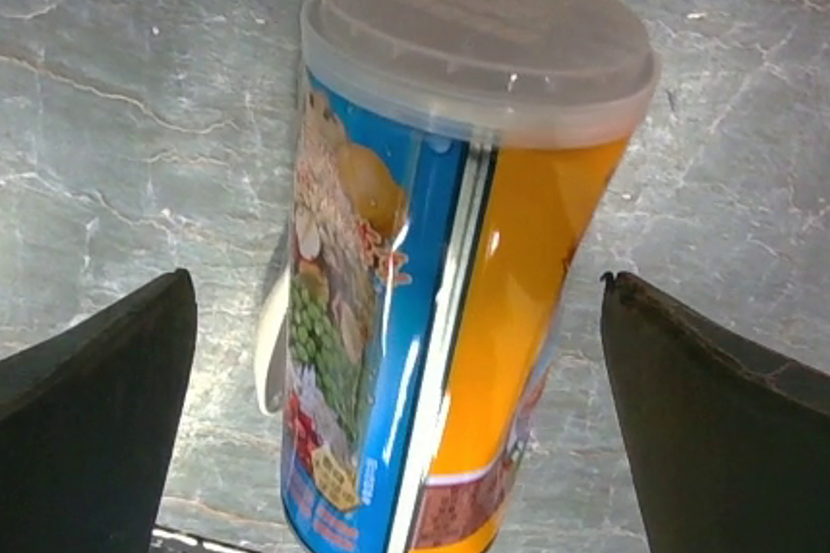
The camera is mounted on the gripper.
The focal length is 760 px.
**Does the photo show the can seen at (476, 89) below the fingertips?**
No.

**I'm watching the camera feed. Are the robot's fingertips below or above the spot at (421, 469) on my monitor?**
Above.

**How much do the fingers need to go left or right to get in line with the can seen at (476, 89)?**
Right by 0.5 inches.

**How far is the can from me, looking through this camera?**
4.5 inches.

